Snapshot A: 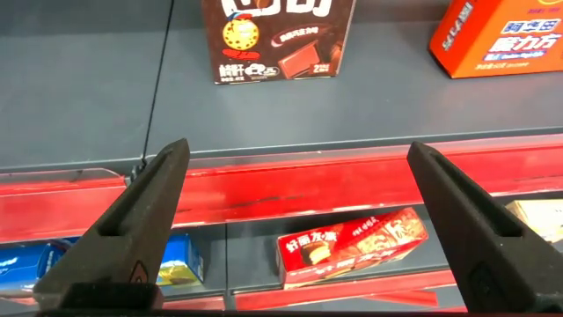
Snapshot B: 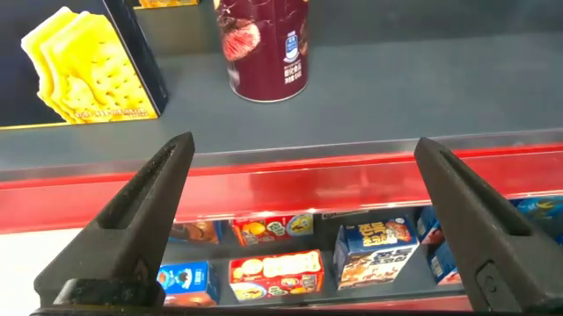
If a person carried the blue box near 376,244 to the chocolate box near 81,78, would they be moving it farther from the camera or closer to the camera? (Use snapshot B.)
closer
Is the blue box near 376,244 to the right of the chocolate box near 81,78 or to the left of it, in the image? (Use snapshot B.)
right
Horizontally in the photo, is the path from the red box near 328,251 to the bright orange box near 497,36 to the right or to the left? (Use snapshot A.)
right
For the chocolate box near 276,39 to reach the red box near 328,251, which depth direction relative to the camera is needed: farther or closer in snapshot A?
farther
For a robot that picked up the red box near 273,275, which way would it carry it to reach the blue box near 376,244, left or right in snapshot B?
right
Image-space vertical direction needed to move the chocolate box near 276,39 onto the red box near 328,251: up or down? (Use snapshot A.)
down
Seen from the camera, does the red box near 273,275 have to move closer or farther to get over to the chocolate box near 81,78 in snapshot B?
closer
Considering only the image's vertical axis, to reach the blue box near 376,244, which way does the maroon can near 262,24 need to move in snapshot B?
down
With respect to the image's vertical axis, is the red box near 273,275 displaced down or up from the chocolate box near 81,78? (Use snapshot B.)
down
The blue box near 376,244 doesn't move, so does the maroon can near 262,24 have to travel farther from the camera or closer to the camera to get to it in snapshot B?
farther
